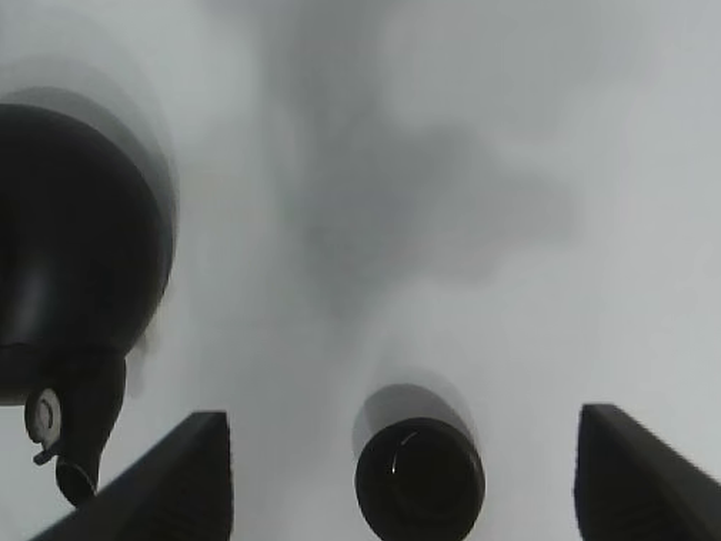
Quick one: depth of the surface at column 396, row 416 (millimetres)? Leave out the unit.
296

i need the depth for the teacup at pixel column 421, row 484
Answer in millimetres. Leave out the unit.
275

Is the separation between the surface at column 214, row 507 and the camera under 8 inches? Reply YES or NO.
YES

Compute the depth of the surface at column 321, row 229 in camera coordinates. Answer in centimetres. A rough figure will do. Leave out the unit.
31

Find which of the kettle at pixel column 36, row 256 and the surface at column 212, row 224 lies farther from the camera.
surface at column 212, row 224

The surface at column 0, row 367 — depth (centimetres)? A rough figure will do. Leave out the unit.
25

